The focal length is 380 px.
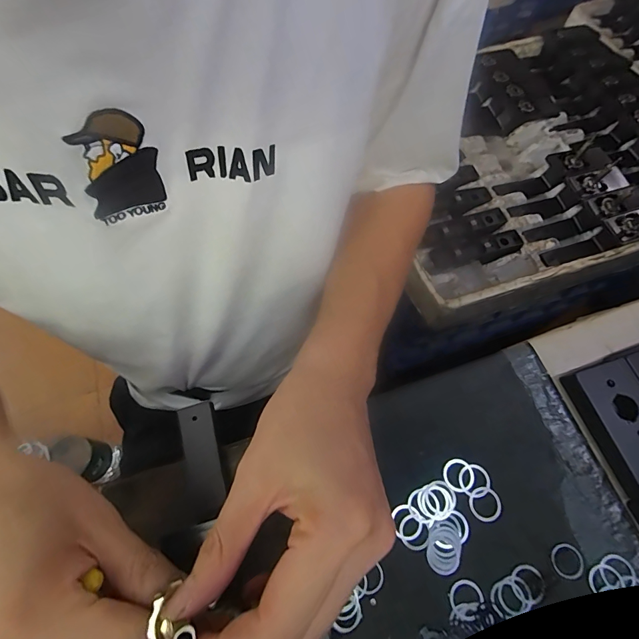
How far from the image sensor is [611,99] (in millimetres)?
681

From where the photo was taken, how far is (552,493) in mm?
311

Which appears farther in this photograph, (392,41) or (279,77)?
(392,41)

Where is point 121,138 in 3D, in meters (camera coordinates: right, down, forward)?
(-0.097, -0.089, 0.184)

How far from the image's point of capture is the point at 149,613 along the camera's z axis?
17.8cm

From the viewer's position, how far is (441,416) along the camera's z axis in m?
0.335

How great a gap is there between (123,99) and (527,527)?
0.392 metres

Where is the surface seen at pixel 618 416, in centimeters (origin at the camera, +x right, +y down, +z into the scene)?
(24.4, 7.9, 30.8)

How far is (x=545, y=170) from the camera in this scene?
25.64 inches

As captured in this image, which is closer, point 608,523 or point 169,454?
point 608,523

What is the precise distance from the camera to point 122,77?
0.166 meters

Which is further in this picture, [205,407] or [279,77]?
[205,407]

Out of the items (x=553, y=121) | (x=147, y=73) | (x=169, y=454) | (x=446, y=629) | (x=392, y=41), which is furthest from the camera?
(x=553, y=121)

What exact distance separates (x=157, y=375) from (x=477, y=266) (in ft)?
1.619

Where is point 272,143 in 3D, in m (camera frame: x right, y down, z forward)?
(-0.026, -0.099, 0.212)

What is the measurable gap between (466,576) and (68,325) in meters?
0.371

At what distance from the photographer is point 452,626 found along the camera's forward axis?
0.913 feet

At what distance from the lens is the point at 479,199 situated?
621mm

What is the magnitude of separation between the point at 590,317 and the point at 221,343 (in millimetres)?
361

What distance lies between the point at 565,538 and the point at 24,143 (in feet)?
1.420

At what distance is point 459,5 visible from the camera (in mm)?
205

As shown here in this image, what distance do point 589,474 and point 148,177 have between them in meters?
0.397

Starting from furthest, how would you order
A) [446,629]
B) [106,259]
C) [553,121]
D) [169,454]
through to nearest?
[553,121], [169,454], [446,629], [106,259]
